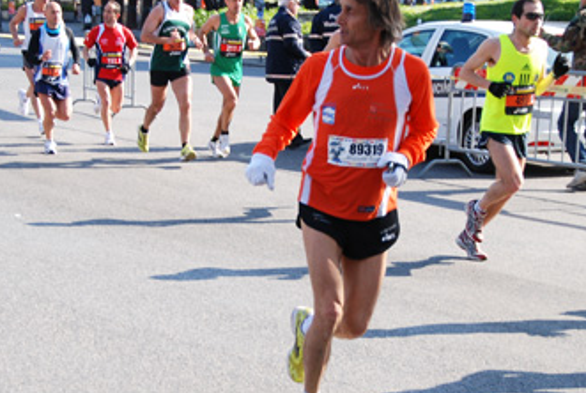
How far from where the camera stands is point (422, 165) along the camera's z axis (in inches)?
512

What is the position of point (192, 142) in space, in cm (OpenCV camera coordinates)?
(-135, -72, 1437)

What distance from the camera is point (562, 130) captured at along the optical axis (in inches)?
482

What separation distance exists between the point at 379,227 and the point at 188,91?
27.3 feet

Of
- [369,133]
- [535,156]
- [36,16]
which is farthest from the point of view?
[36,16]

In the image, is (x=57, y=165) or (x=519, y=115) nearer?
(x=519, y=115)

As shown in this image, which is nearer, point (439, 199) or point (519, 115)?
point (519, 115)

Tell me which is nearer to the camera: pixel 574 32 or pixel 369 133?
pixel 369 133

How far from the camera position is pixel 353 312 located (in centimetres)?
460

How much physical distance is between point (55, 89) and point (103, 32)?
1.50 metres

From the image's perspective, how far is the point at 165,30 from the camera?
12.5m

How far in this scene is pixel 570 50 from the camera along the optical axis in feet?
38.0

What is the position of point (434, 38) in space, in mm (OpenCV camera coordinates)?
(1790, -2002, 13615)

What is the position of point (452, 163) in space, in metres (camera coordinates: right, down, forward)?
(1.94, -0.40, 13.09)

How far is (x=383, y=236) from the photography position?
4.52 metres

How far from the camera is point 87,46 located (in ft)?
48.4

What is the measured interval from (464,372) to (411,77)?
1791 mm

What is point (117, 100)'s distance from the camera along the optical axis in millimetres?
14704

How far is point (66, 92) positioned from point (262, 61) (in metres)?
21.7

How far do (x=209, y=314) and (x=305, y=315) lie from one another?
6.05 feet

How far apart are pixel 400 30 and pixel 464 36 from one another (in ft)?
30.1

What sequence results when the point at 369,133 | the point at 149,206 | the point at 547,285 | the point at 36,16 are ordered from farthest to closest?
the point at 36,16 > the point at 149,206 > the point at 547,285 > the point at 369,133

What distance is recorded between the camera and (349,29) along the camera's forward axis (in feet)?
14.3
